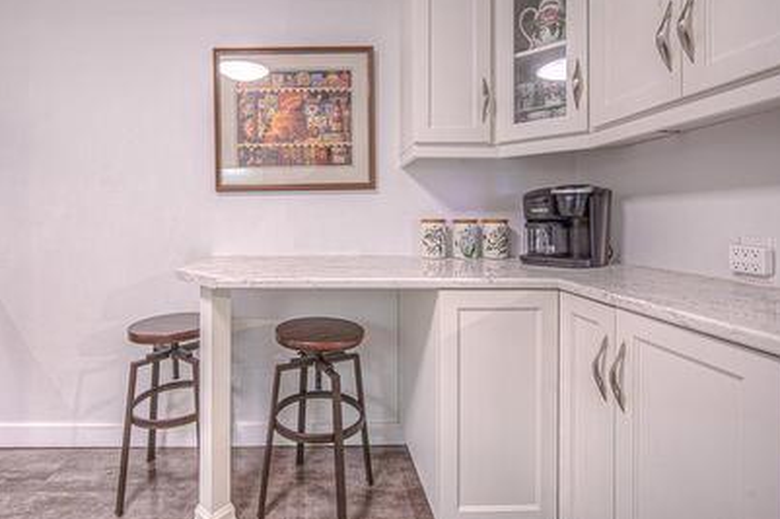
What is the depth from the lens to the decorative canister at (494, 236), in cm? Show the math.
Edge pixels: (496, 218), (496, 259)
Real span across the view: about 18.8 cm
Apparent span = 259 - 218 = 41 px
Focal length: about 440 px
Depth = focal length * real span / apparent span = 440 * 18.8 / 41 = 201.8 cm
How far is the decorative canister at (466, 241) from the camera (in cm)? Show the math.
Edge pixels: (466, 218), (466, 258)
Real span across the view: about 18.5 cm
Apparent span = 258 - 218 = 40 px
Depth = focal length * real span / apparent span = 440 * 18.5 / 40 = 203.5 cm
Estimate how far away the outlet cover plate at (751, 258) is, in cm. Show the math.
Edge pixels: (728, 260), (774, 260)
Real span across the view: about 13.4 cm
Apparent span = 774 - 728 = 46 px
Depth = focal length * real span / apparent span = 440 * 13.4 / 46 = 128.2 cm
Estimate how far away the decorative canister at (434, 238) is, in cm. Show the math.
Edge pixels: (434, 218), (434, 258)
Real span across the view: about 19.0 cm
Apparent span = 258 - 218 = 40 px
Depth = focal length * real span / apparent span = 440 * 19.0 / 40 = 209.0 cm
